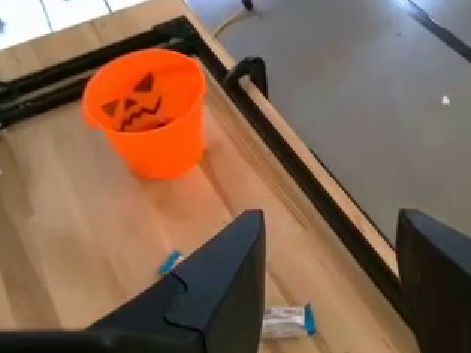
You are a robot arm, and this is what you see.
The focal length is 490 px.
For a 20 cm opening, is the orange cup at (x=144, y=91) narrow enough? yep
